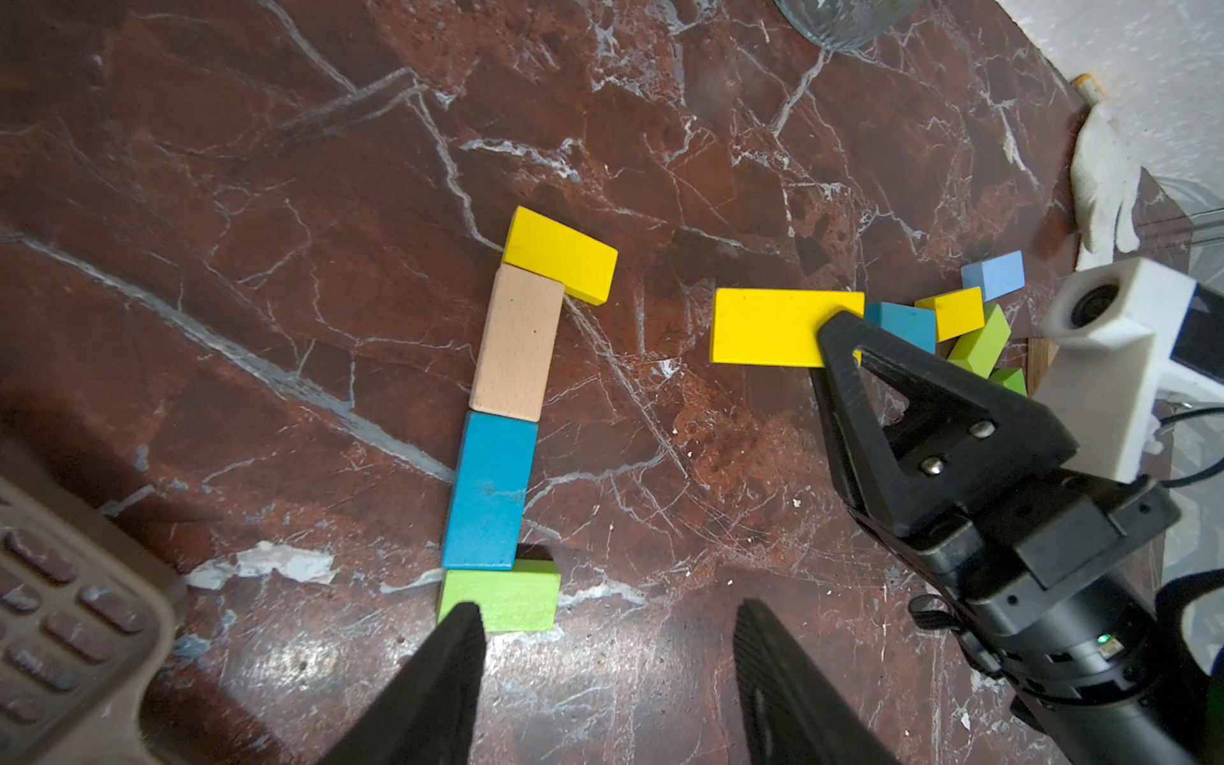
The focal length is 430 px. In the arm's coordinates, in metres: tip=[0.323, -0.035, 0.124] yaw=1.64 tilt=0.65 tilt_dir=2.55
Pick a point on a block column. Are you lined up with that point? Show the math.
Block column: pixel (493, 490)
Spot straight below the gripper: (513, 514)
Offset right in the picture ≈ -0.009 m
Offset up in the picture ≈ 0.011 m
Picture right, in the arm's axes = (cos(yaw), sin(yaw)) = (cos(1.64), sin(1.64)) = (-0.069, 0.998)
Picture up, in the arm's axes = (-sin(yaw), cos(yaw)) = (-0.998, -0.069)
Move = offset right * picture right + offset up * picture up = -0.009 * (-0.069, 0.998) + 0.011 * (-0.998, -0.069) = (-0.010, -0.010) m
Target = tip + move = (0.323, -0.035) + (-0.010, -0.010) = (0.313, -0.045) m
Length of the move = sqrt((-0.010)^2 + (-0.010)^2) = 0.014 m
Lined up (within 0.02 m)? 0.014 < 0.02, so yes
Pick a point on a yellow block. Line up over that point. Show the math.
Yellow block: pixel (761, 329)
Spot straight below the gripper: (513, 514)
Offset right in the picture ≈ 0.093 m
Offset up in the picture ≈ 0.073 m
Picture right, in the arm's axes = (cos(yaw), sin(yaw)) = (cos(1.64), sin(1.64)) = (-0.069, 0.998)
Picture up, in the arm's axes = (-sin(yaw), cos(yaw)) = (-0.998, -0.069)
Move = offset right * picture right + offset up * picture up = 0.093 * (-0.069, 0.998) + 0.073 * (-0.998, -0.069) = (-0.079, 0.088) m
Target = tip + move = (0.323, -0.035) + (-0.079, 0.088) = (0.244, 0.053) m
Length of the move = sqrt((-0.079)^2 + 0.088^2) = 0.118 m
Lined up to begin with (within 0.02 m)? 0.118 >= 0.02, so no
